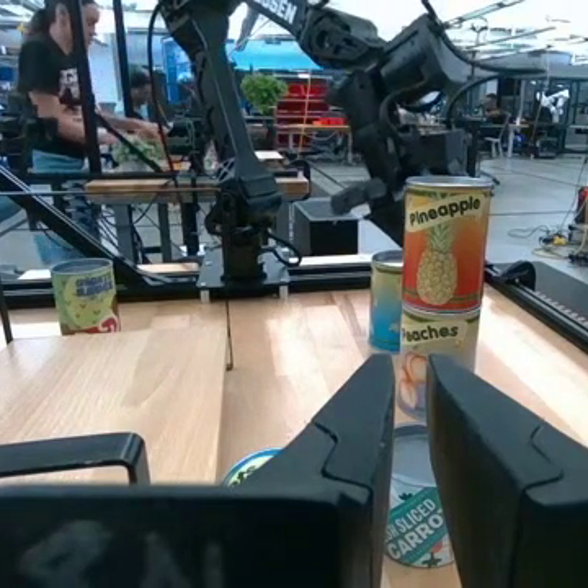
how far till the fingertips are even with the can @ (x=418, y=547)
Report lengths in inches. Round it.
5 inches
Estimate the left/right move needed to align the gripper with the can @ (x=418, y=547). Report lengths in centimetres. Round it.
2 centimetres to the right
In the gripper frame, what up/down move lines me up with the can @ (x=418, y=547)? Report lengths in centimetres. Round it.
18 centimetres down
